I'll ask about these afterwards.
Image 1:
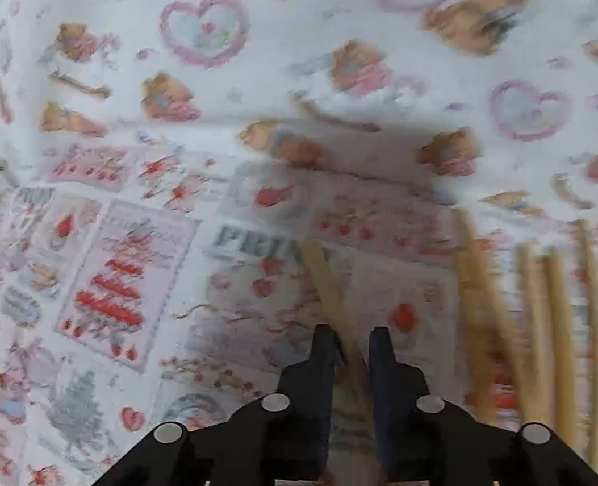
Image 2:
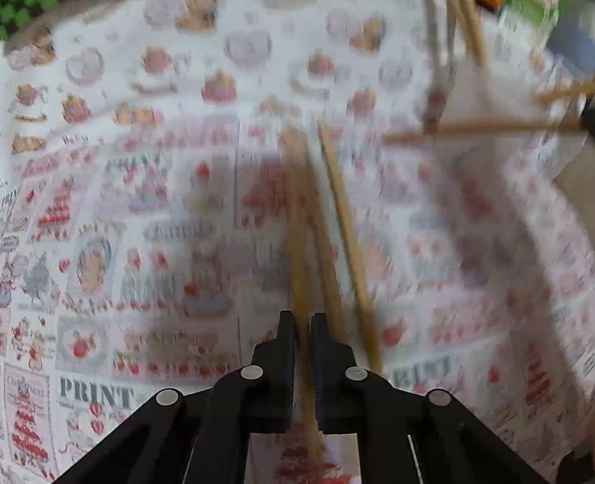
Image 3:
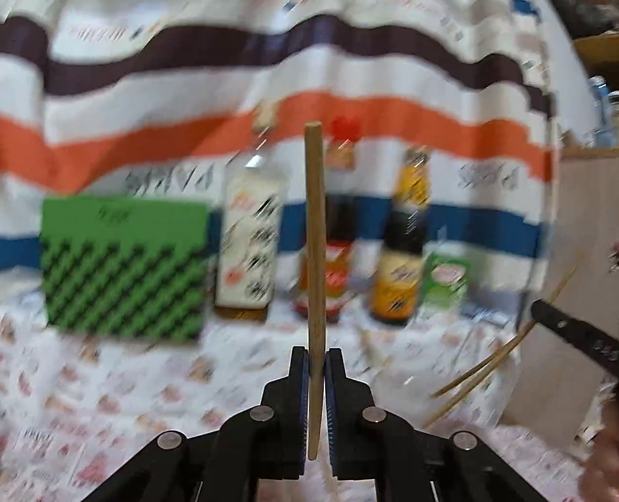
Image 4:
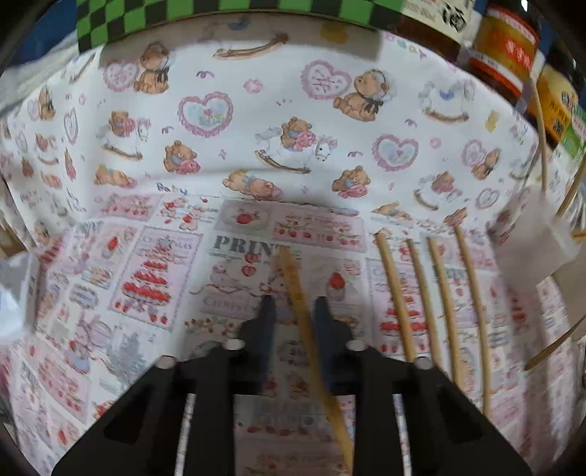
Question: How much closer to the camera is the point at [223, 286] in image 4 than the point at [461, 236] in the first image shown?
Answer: 0.8 inches

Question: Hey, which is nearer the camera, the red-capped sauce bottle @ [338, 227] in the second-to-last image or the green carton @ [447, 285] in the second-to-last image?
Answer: the red-capped sauce bottle

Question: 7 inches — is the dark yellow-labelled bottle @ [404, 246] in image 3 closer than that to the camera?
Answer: no

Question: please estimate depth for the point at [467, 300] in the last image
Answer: 5.8 inches

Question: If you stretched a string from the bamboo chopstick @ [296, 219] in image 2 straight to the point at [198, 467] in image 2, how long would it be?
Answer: 5.6 inches

